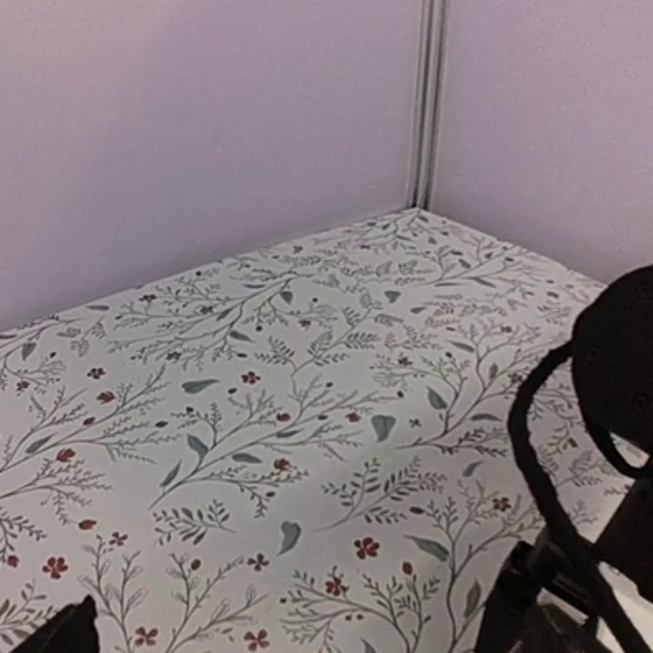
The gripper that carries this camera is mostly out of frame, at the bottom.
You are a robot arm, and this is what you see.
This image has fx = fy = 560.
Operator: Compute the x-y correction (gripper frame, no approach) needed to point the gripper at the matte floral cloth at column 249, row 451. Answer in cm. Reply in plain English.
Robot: To center the matte floral cloth at column 249, row 451 on the tool axis, the gripper moves 4.6 cm to the left and 15.4 cm down.
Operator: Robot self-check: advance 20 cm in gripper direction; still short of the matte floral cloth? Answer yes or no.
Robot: yes
